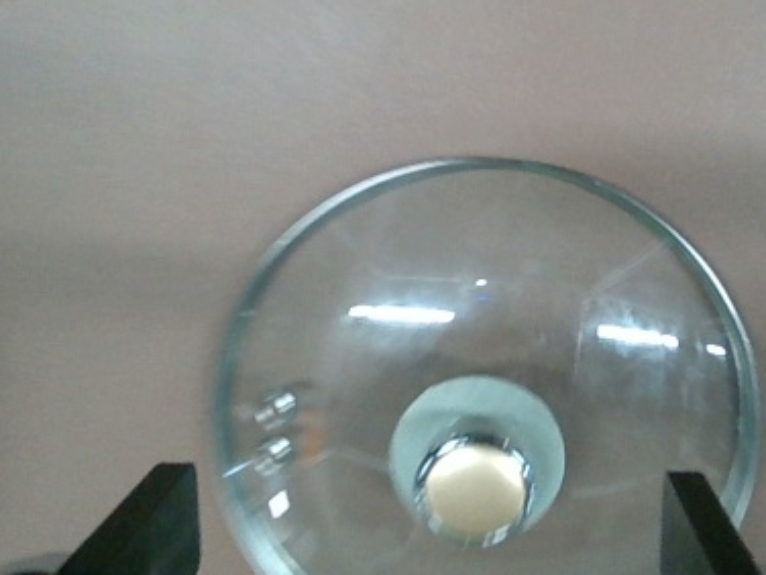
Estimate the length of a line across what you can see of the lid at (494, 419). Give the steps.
Actual size ~ 24.3 cm
Edges: (212, 419), (758, 419)
Size in pixels = 758 - 212 = 546 px
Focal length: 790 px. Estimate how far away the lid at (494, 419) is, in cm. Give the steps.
Depth = focal length * actual size / size in pixels = 790 * 24.3 / 546 = 35.2 cm
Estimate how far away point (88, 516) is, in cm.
36.4
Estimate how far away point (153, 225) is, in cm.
34.3
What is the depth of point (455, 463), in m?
0.296
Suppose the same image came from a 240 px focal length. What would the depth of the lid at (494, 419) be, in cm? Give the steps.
Depth = focal length * actual size / size in pixels = 240 * 24.3 / 546 = 10.7 cm
